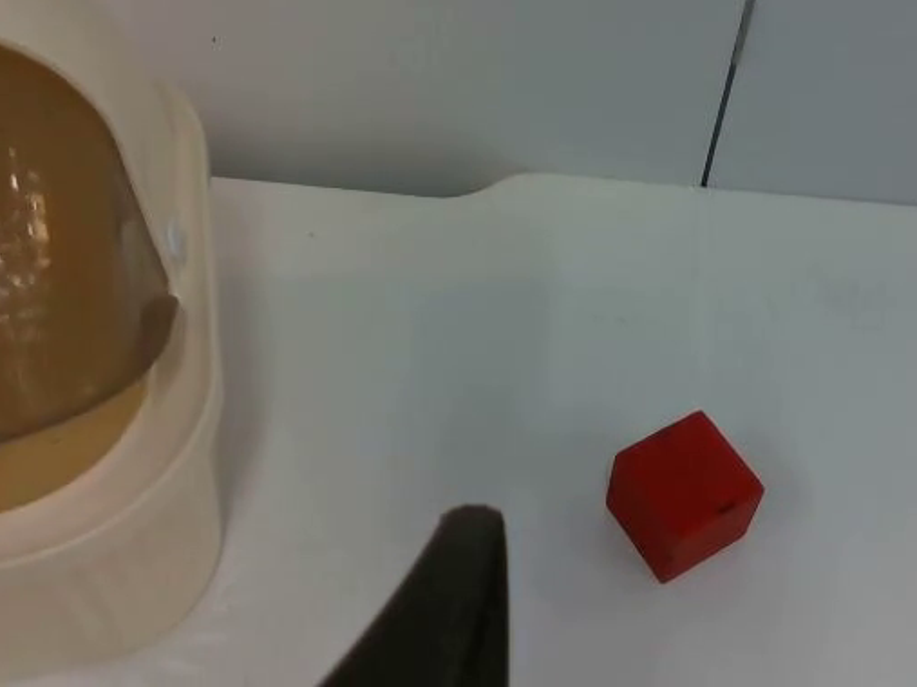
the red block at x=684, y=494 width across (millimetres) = 68
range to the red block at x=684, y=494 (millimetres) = 499
